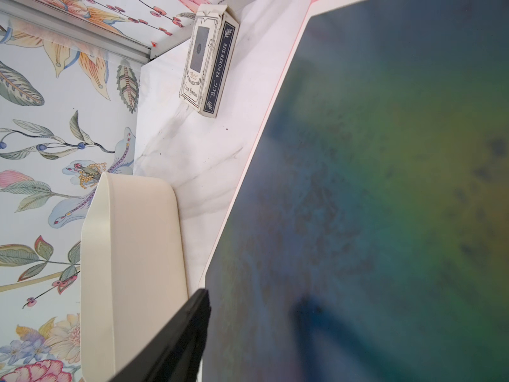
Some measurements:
Ignoring sideways offset, the box seen at (215, 25) is ahead of the fingertips along the gripper's pointing direction by 182 millimeters.
The horizontal and vertical correction to target the box seen at (215, 25) is 65 millimeters left and 122 millimeters up.
